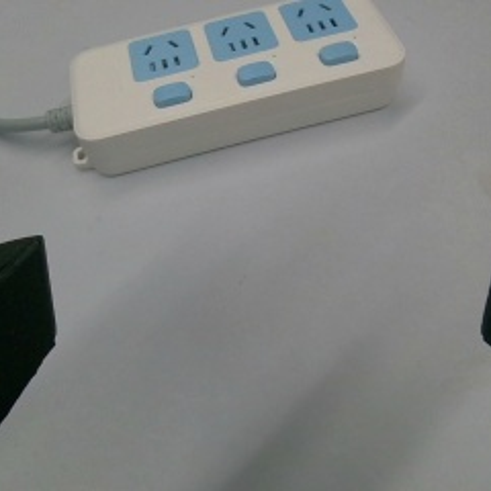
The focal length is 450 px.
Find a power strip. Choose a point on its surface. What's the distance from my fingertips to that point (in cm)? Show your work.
Where the fingertips would meet: at (275, 253), depth ≈ 11.2 cm
Power strip: at (275, 68), depth ≈ 21.9 cm
Forward = object depth - fingertip depth = 21.9 - 11.2 = 10.7 cm
Right of the fingertips ≈ 1.0 cm
Down from the fingertips ≈ -9.0 cm
Distance = √(forward² + right² + down²) = √(10.7² + 1.0² + (-9.0)²) = 14.0 cm
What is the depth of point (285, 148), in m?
0.231
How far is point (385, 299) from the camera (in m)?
0.185
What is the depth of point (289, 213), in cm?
21.1
